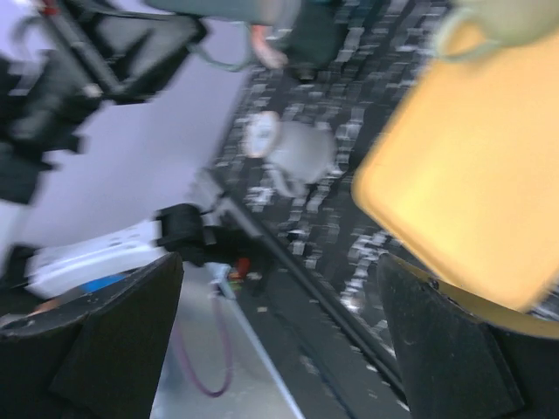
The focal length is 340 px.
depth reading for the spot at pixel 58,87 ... 29.7 cm
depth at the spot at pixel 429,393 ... 9.5 cm
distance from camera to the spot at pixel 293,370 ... 44.7 cm
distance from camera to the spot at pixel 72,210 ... 74.8 cm
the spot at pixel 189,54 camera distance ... 28.8 cm
